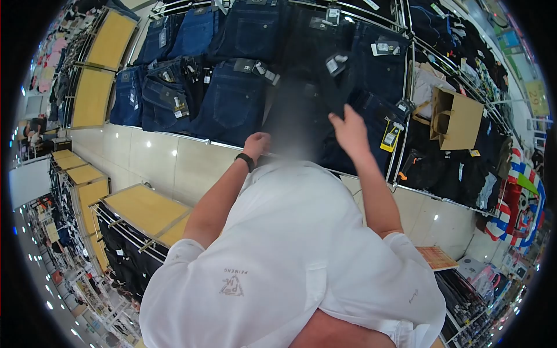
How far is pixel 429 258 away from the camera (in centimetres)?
113.8

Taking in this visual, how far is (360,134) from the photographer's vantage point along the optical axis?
0.38 m

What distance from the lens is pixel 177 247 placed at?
0.810 feet

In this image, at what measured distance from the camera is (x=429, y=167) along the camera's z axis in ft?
2.13

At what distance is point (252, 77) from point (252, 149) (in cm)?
30.0

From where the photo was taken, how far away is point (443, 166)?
64.9 centimetres

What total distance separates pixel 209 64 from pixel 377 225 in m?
0.95

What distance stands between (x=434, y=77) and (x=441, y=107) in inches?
5.73

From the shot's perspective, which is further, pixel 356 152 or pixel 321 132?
pixel 321 132

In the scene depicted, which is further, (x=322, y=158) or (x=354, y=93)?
(x=322, y=158)

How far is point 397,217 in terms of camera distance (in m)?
0.36

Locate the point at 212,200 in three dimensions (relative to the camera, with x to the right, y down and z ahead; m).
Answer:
(-0.176, 0.076, 0.407)

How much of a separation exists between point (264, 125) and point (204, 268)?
669 millimetres

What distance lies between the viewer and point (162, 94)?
582 millimetres

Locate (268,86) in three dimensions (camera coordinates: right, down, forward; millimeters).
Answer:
(-68, -350, 697)

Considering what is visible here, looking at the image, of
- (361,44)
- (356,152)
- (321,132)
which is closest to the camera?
(356,152)

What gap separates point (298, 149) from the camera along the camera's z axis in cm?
80.0

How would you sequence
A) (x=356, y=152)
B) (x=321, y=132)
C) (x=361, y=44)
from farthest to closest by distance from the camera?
(x=321, y=132) → (x=361, y=44) → (x=356, y=152)

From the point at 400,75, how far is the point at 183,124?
0.97 m

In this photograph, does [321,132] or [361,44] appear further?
[321,132]

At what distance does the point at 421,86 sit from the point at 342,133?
22.56 inches

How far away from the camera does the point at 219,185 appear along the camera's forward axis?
1.436ft

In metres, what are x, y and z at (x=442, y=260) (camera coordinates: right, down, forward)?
(1.585, 0.920, 1.073)
